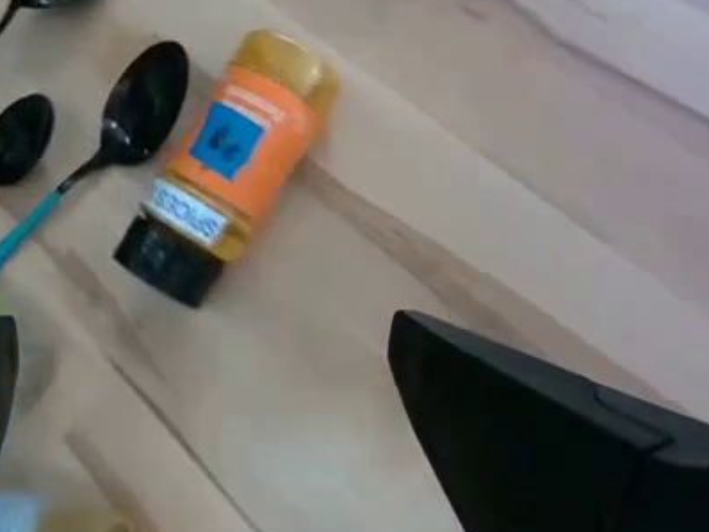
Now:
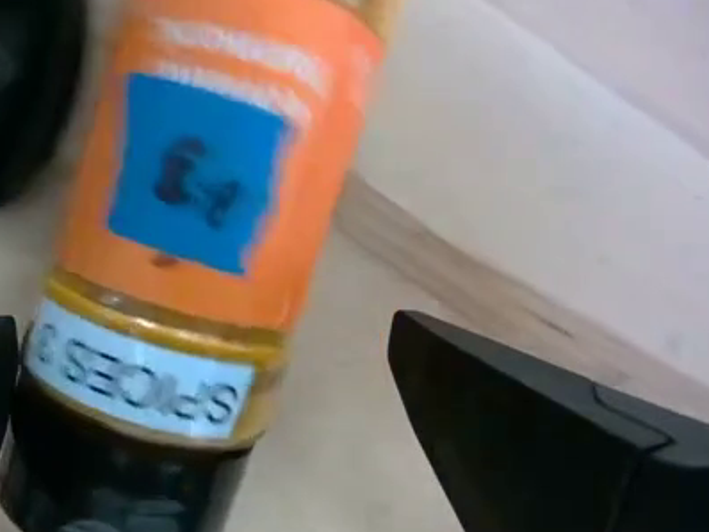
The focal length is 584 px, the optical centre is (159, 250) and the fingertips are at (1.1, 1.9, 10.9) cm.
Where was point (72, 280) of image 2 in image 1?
[171, 171]
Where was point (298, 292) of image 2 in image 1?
[258, 199]
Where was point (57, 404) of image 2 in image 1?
[151, 214]
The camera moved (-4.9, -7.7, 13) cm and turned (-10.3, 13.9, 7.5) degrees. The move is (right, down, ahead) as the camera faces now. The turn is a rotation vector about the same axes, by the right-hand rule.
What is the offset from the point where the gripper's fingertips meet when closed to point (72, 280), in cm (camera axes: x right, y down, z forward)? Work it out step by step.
In image 1: (171, 171)
Lens distortion: small
With the camera's turn undone = (171, 171) rotated by (10.3, -13.9, -7.5) degrees = (6, 65)
Disparity in y = 65 - 280 = -215 px
Pixels from centre = 65 - 250 = -185 px
Depth = (focal length * move down - pixels from centre * move ahead) / disparity = (584 * (-7.7) - (-185) * 13) / (-215) = (-4496.8 - (-2405)) / (-215) = -2091.8 / (-215) = 9.7 cm
Right of the camera = (x - centre x) * depth / focal length = (72 - 159) * 9.7 / 584 = -1.4 cm
Down from the camera = (y - centre y) * depth / focal length = (280 - 250) * 9.7 / 584 = 0.5 cm
Offset = (right, down, depth) - fingertips = (-1.4, 0.5, 9.7) - (1.1, 1.9, 10.9) = (-2.5, -1.4, -1.2) cm
Between the fingers? maybe
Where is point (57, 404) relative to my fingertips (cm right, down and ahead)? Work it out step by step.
In image 1: (151, 214)
Lens distortion: small
With the camera's turn undone = (151, 214) rotated by (10.3, -13.9, -7.5) degrees = (-9, 114)
Disparity in y = 114 - 404 = -290 px
Pixels from centre = 114 - 250 = -136 px
Depth = (focal length * move down - pixels from centre * move ahead) / disparity = (584 * (-7.7) - (-136) * 13) / (-290) = (-4496.8 - (-1768)) / (-290) = -2728.8 / (-290) = 9.4 cm
Right of the camera = (x - centre x) * depth / focal length = (57 - 159) * 9.4 / 584 = -1.6 cm
Down from the camera = (y - centre y) * depth / focal length = (404 - 250) * 9.4 / 584 = 2.5 cm
Offset = (right, down, depth) - fingertips = (-1.6, 2.5, 9.4) - (1.1, 1.9, 10.9) = (-2.7, 0.6, -1.5) cm
Between the fingers? maybe
